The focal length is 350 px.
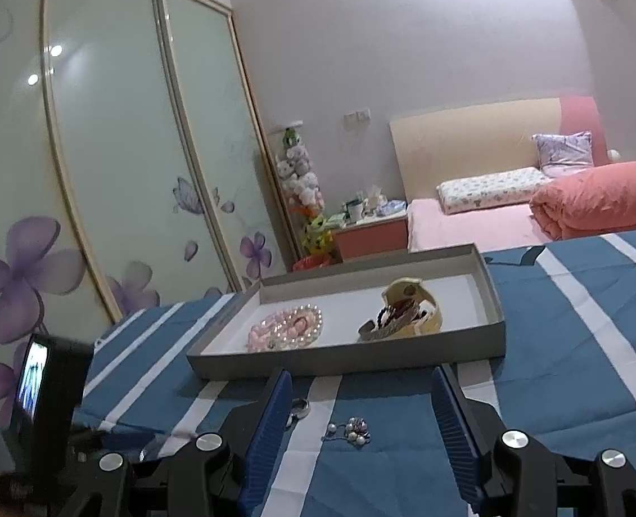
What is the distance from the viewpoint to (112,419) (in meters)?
0.330

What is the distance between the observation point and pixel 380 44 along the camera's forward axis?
198.3 centimetres

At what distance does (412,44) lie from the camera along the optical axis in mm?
1929

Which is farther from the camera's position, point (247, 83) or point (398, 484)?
point (247, 83)

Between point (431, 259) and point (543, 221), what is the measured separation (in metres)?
1.135

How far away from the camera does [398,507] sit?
15.9 cm

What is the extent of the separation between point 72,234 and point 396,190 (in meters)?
1.934

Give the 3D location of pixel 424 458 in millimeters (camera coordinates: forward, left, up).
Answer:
(188, -65, -128)

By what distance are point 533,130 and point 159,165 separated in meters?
2.155

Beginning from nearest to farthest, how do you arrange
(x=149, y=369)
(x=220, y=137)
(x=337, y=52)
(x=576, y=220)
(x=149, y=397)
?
1. (x=149, y=397)
2. (x=149, y=369)
3. (x=576, y=220)
4. (x=220, y=137)
5. (x=337, y=52)

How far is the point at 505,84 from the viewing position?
1.836 meters

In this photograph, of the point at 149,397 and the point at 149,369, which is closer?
the point at 149,397

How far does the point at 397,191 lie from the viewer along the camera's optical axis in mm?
2284

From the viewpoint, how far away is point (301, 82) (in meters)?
2.209

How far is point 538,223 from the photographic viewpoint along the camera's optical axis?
1298 millimetres

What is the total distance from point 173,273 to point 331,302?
1.155 m

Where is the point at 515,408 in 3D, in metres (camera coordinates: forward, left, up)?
(0.197, -0.136, -0.103)

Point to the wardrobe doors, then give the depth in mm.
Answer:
(99, 145), 1090 mm
